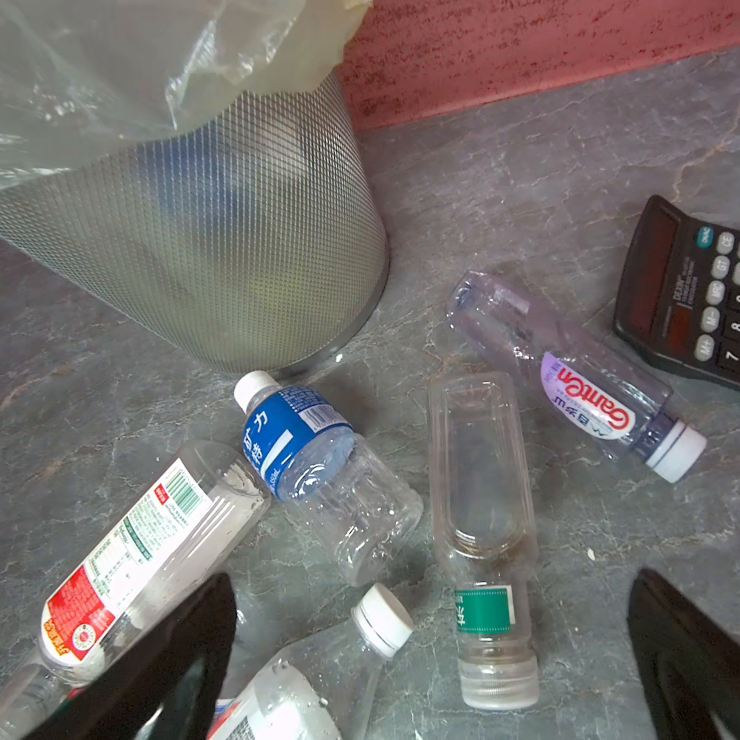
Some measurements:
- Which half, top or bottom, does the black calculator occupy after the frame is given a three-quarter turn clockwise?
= top
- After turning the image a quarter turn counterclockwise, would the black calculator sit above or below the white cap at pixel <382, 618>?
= above
